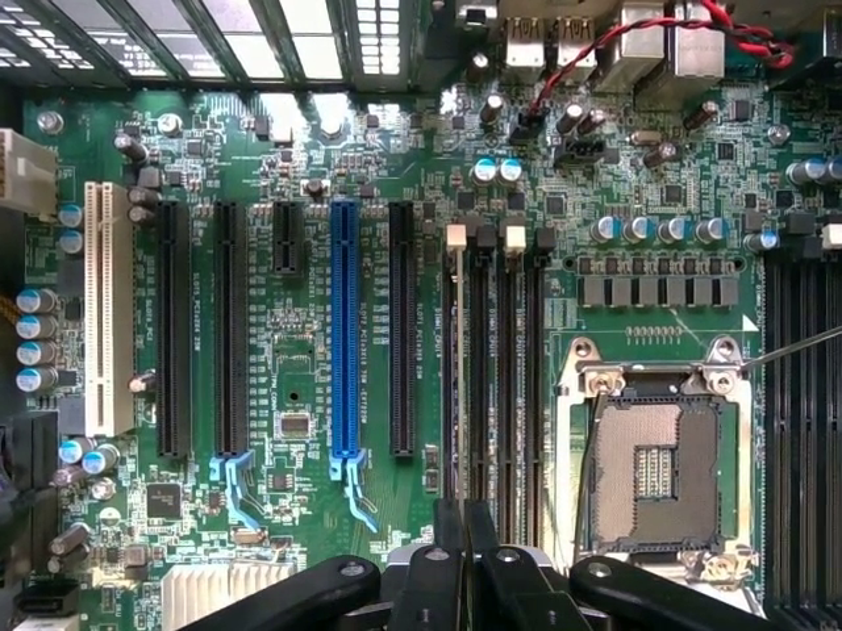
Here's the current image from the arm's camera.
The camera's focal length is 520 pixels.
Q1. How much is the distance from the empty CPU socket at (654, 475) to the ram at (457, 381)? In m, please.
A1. 0.084m.

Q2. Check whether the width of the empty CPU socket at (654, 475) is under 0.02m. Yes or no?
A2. No.

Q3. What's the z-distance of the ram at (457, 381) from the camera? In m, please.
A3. 0.190m.

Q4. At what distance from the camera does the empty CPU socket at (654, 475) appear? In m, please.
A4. 0.195m.

